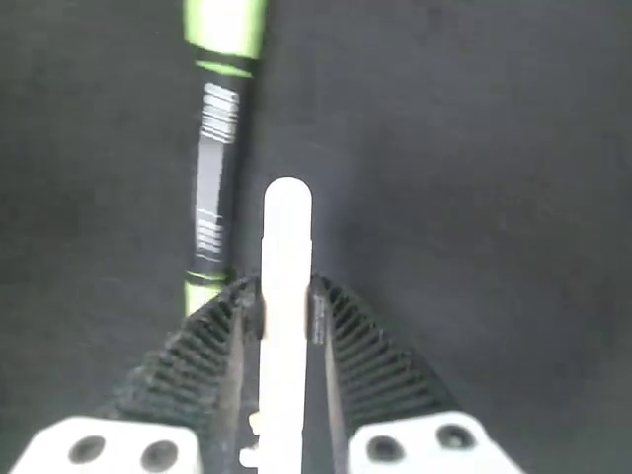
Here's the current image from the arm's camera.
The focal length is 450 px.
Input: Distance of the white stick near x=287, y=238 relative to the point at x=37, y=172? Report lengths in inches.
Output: 4 inches
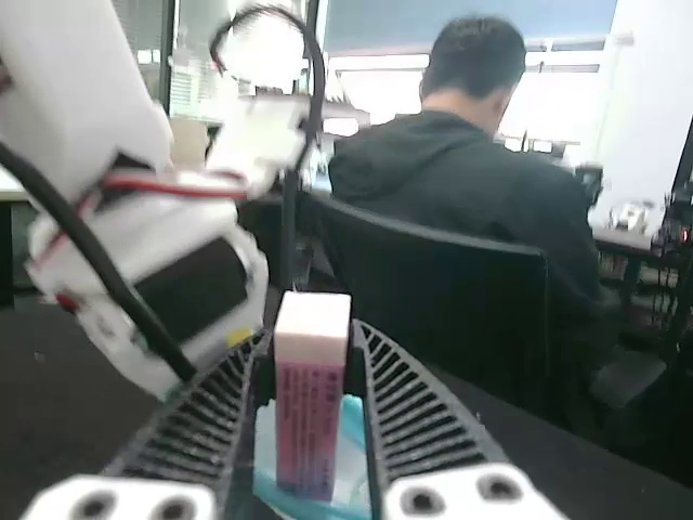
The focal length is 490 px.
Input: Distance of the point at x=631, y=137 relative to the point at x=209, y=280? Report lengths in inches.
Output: 98 inches
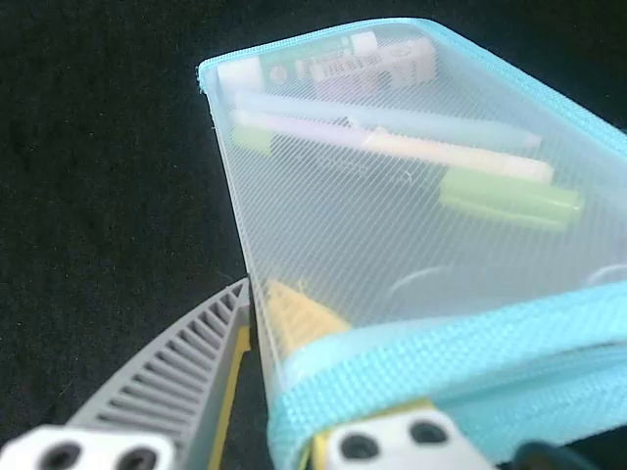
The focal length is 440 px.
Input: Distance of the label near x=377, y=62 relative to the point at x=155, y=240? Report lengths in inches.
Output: 6 inches
